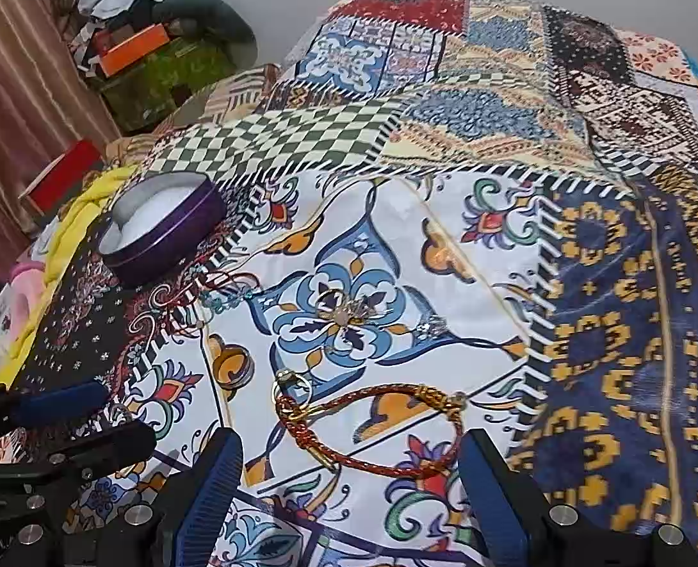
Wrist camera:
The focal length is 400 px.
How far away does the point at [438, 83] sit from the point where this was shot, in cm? 46.0cm
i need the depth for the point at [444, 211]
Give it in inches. 8.4in
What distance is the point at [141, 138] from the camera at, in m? 0.912m
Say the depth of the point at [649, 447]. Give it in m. 0.085m
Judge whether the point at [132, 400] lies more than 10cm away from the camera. yes
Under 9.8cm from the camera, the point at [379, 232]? no
